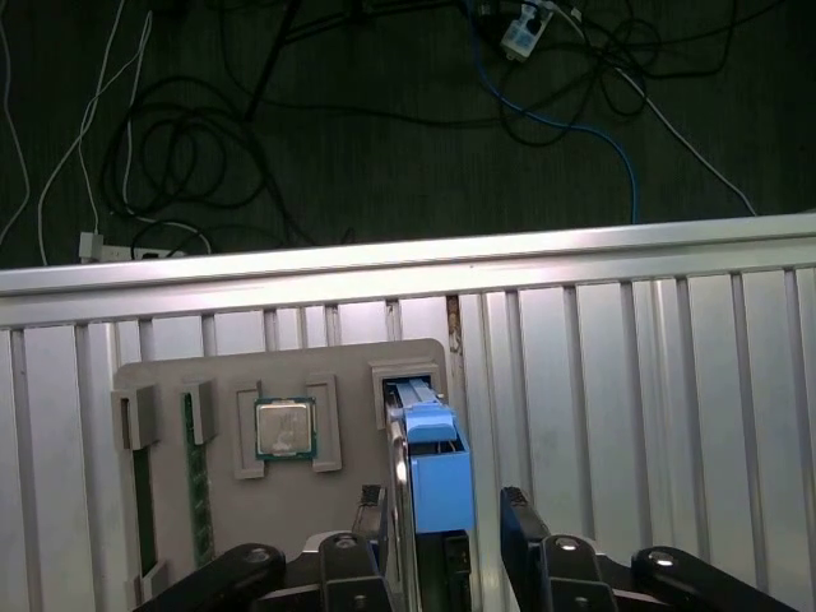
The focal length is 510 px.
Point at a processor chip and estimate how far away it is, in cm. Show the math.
Position in the image: (284, 421)
Edge pixels: (284, 400), (286, 458)
Size in pixels = √((286 - 284)² + (458 - 400)²) = 58 px
Physical size ≈ 3.6 cm
Distance = focal length · physical size / size in pixels = 510 · 3.6 / 58 = 31.7 cm
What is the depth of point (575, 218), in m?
1.207
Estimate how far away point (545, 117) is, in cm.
120.5
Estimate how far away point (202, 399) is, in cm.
29.6
